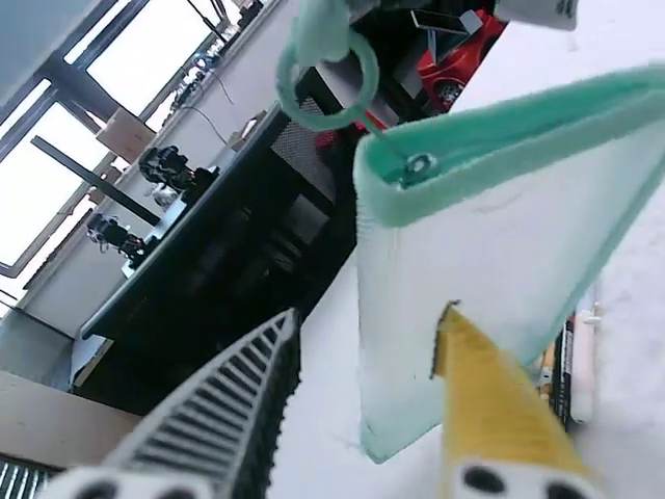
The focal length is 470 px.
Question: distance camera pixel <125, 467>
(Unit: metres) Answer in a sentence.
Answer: I'd say 0.08 m.

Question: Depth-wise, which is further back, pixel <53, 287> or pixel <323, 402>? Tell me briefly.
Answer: Pixel <53, 287>.

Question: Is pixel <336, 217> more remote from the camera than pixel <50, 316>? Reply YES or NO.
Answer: NO

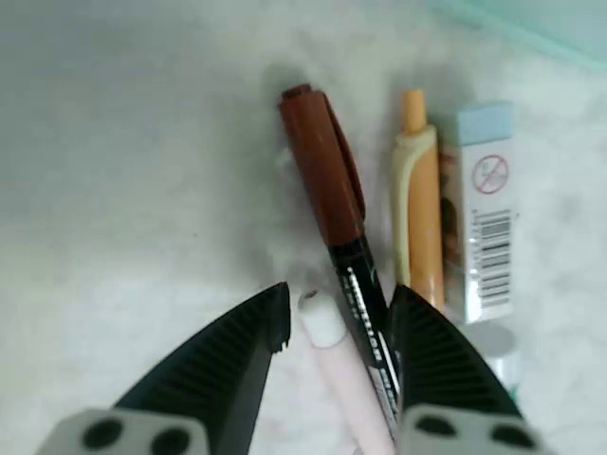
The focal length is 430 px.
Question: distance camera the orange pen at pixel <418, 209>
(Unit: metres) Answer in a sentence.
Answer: I'd say 0.13 m.

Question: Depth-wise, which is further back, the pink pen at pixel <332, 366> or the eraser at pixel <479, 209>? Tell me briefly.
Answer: The pink pen.

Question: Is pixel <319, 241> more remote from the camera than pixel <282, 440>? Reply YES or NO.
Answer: NO

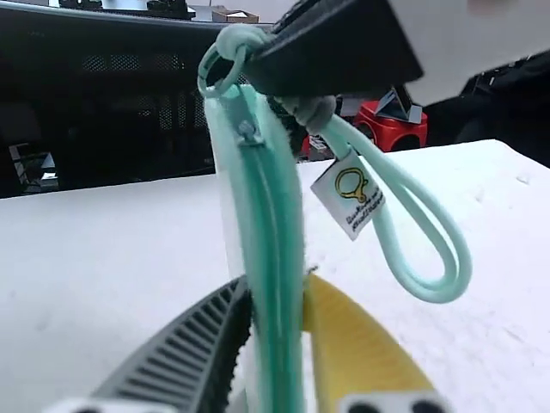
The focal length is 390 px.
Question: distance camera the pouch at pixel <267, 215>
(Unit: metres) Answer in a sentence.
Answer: I'd say 0.12 m.

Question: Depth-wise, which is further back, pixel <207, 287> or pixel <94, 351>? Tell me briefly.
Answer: Pixel <207, 287>.

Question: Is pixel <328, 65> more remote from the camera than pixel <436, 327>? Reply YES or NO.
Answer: NO

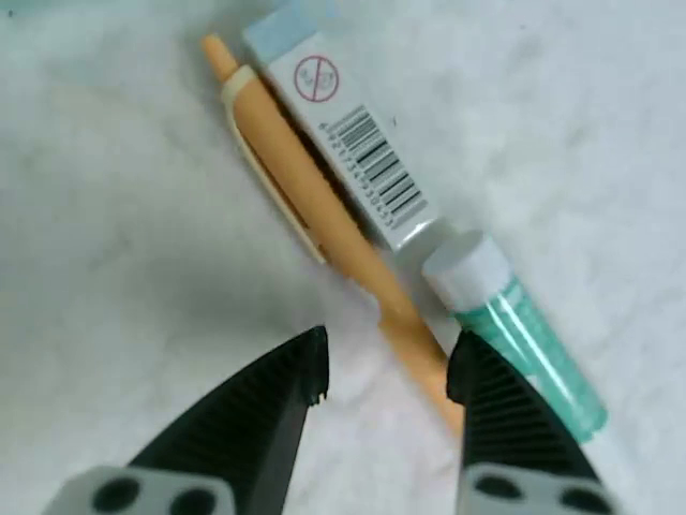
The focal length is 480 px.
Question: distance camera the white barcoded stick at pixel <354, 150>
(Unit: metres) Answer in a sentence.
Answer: I'd say 0.14 m.

